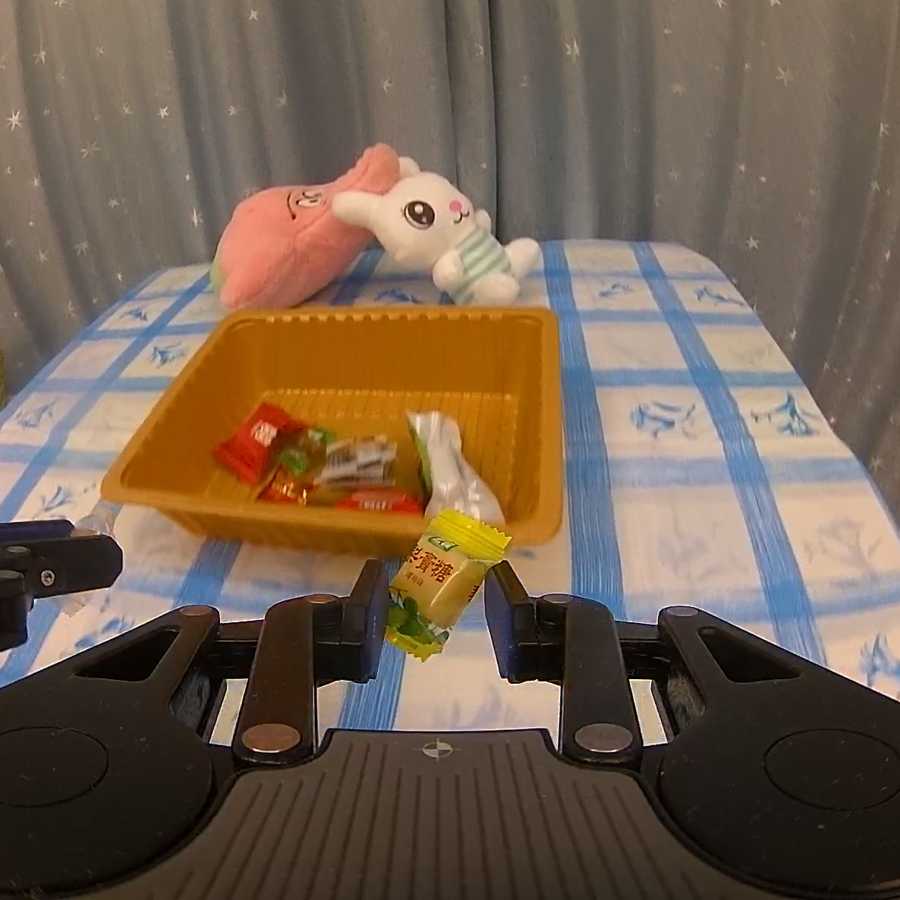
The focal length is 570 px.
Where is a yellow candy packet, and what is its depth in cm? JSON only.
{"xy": [439, 579], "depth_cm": 13.8}
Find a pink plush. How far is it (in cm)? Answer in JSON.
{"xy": [284, 243], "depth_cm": 51.9}
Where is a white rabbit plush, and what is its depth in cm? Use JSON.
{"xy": [423, 219], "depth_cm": 48.0}
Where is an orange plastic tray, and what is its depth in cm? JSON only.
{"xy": [347, 370], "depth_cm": 44.8}
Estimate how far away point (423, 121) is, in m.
0.619
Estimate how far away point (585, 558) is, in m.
0.318
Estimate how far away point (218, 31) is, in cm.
57.7
